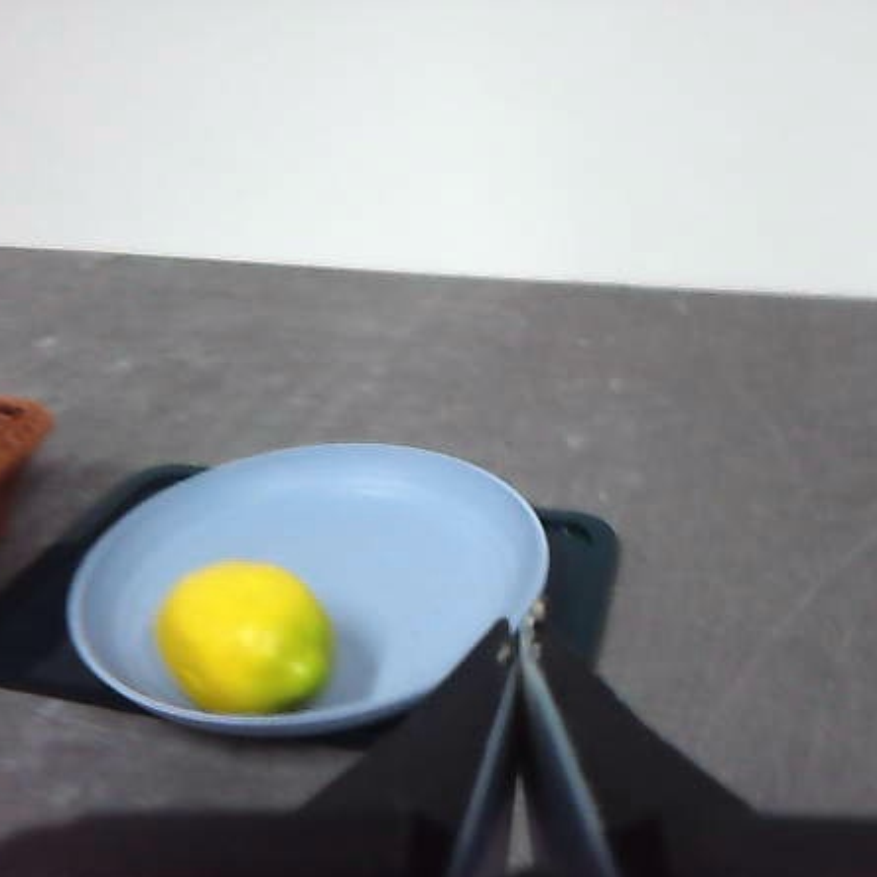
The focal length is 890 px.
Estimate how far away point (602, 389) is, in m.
0.589
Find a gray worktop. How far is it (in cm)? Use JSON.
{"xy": [862, 535], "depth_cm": 44.7}
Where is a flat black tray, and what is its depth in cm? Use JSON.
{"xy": [582, 562], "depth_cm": 42.3}
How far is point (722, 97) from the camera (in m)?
0.668
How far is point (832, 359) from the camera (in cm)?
62.6
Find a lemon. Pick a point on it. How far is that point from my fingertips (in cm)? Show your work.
Where the fingertips would meet: at (527, 683), depth: about 12.3 cm
Lemon: at (243, 635), depth: about 30.6 cm
Forward = object depth - fingertip depth = 30.6 - 12.3 = 18.3 cm
Right of the fingertips: about -9.6 cm
Down from the fingertips: about 2.7 cm
Total distance = sqrt(forward^2 + right^2 + down^2) = sqrt(18.3^2 + (-9.6)^2 + 2.7^2) = 20.8 cm
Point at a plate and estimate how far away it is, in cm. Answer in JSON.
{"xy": [404, 535], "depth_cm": 43.0}
